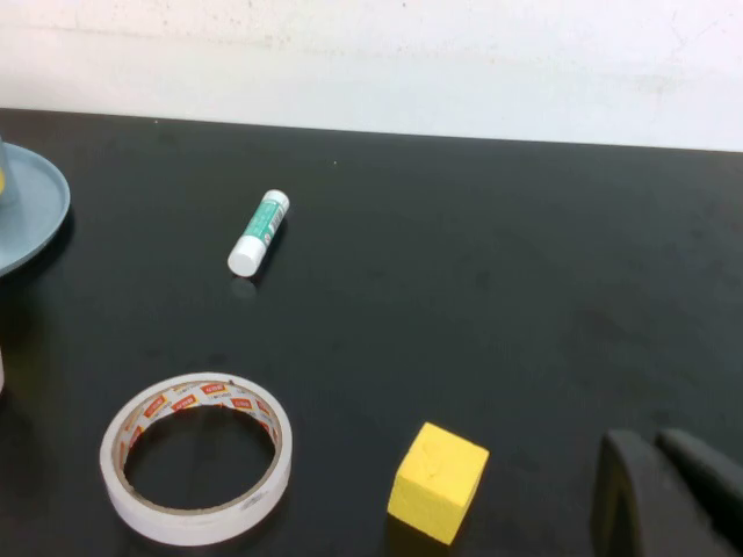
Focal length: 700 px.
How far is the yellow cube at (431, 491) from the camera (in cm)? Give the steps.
True size ≈ 5.0 cm
Endpoints: (414, 528), (458, 436)
Apparent size = √((458 − 414)² + (528 − 436)²) = 102 px
Distance from the camera = focal length × true size / apparent size = 700 × 5.0 / 102 = 34.3 cm
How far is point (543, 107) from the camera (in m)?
0.674
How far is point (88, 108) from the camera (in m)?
0.657
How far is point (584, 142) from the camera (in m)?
0.701
